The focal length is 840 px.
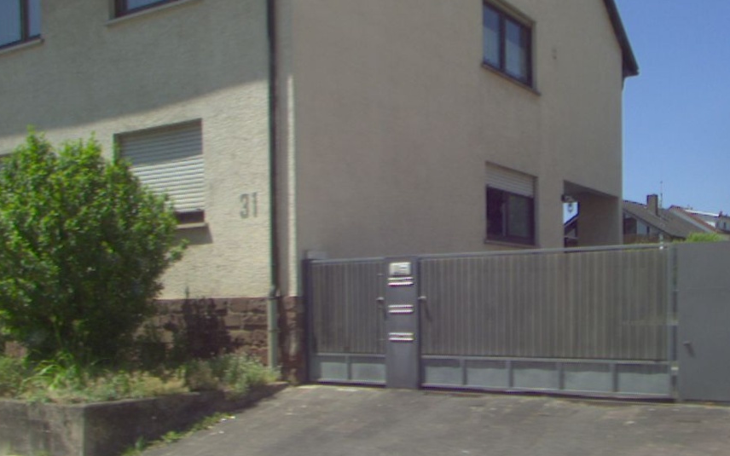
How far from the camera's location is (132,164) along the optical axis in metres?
10.1

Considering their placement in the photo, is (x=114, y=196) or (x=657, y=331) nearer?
(x=657, y=331)

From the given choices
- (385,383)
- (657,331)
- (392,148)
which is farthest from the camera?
(392,148)

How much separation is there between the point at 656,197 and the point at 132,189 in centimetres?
6559

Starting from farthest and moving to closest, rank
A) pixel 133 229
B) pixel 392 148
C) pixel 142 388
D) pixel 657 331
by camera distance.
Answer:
pixel 392 148
pixel 133 229
pixel 142 388
pixel 657 331

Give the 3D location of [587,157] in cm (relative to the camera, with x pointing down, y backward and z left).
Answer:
(-148, -1836, -489)

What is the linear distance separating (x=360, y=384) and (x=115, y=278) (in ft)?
9.98

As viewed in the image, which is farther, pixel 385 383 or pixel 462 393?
pixel 385 383

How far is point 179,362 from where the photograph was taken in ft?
33.9

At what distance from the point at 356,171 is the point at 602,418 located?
508cm

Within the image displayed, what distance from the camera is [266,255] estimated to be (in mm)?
10525

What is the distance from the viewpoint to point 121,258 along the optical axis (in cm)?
940

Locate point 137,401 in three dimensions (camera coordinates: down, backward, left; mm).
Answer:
(1670, -8377, 2265)

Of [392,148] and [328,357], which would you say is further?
[392,148]

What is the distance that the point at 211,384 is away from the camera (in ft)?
30.2

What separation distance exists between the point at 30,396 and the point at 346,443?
330cm

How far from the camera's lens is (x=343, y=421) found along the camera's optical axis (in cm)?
830

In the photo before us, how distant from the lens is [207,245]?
438 inches

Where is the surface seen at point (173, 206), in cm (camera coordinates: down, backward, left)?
(-23, -1073, 238)

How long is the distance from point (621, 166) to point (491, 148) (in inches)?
270

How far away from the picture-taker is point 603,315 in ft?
26.2

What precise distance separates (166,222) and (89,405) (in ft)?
8.33

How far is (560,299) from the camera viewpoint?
8.26m
